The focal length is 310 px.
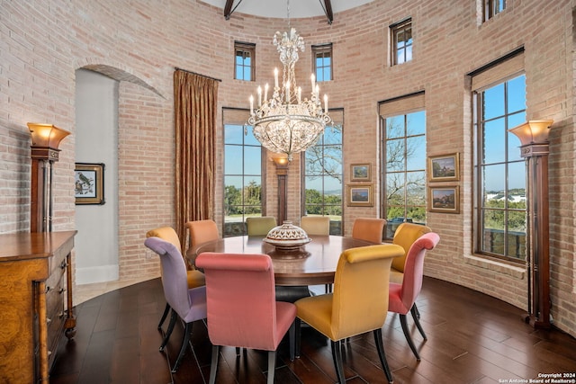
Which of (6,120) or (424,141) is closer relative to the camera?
(6,120)

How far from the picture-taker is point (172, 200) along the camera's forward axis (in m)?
4.78

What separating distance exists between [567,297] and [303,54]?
16.4ft

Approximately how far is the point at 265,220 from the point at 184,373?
2214mm

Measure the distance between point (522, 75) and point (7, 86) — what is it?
5083 millimetres

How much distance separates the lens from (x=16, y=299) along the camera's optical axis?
1631 mm

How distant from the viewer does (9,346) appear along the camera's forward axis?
5.32ft

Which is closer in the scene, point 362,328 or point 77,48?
point 362,328

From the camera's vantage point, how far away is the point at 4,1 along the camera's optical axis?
263 centimetres

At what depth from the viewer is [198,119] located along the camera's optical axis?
4.92 m

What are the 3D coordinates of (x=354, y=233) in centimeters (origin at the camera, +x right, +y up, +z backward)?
(82, -52, -385)

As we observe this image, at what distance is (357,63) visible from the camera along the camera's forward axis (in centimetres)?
532

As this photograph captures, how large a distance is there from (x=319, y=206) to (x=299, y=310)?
11.6ft

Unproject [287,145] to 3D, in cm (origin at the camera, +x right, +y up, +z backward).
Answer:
(0, 47, -308)

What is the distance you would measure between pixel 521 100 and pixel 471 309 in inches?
94.6

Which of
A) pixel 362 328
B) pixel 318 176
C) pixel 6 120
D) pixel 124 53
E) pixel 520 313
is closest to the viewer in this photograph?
pixel 362 328

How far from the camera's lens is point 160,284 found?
4230mm

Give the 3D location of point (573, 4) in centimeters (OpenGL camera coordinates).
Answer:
(248, 163, -269)

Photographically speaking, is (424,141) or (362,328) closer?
(362,328)

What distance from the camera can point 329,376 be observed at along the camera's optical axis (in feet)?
7.02

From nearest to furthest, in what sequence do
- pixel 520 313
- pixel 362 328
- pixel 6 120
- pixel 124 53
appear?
pixel 362 328 < pixel 6 120 < pixel 520 313 < pixel 124 53

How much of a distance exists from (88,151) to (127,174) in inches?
22.8

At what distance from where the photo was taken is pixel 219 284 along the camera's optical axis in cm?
180
